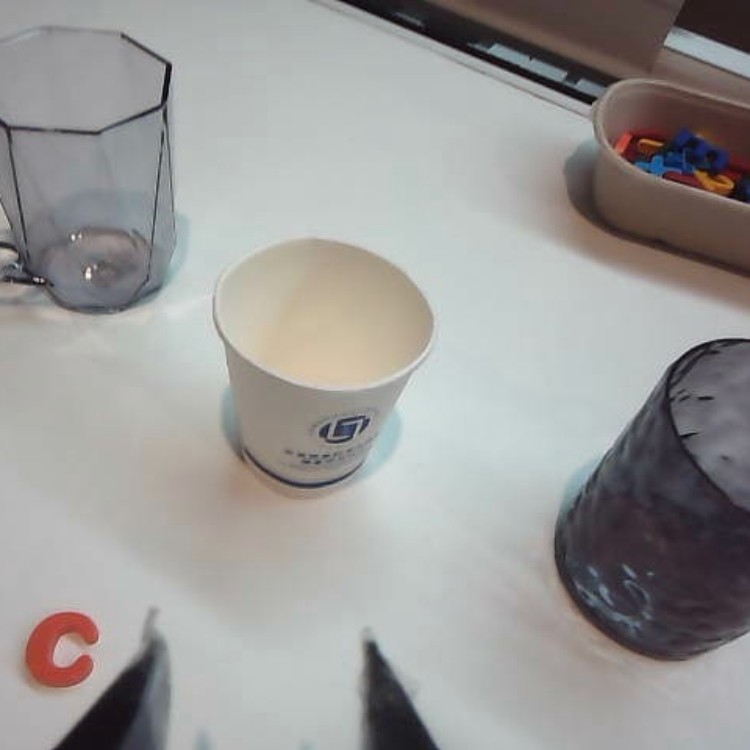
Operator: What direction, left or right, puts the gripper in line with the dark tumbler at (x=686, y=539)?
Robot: Right.
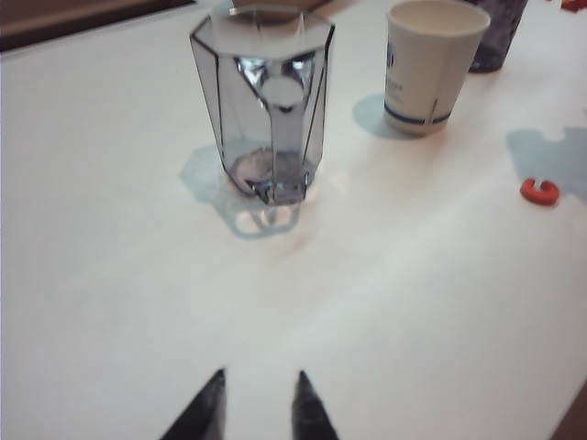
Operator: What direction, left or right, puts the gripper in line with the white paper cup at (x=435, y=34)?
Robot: Right.
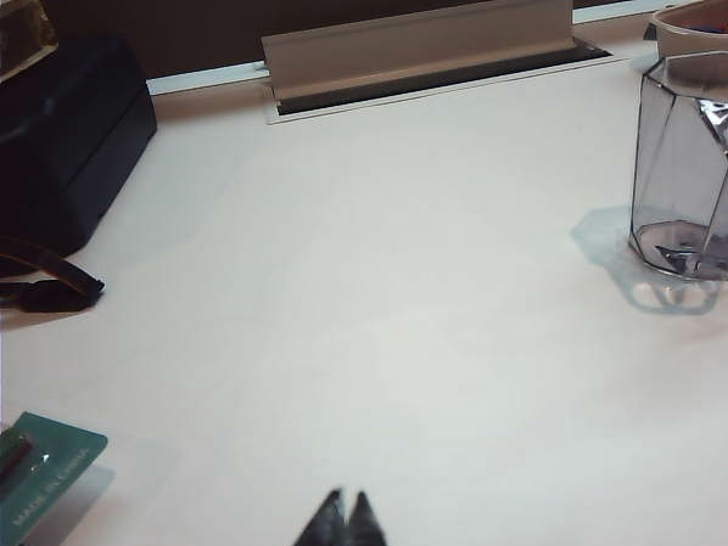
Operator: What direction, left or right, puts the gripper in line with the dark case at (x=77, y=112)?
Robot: Left.
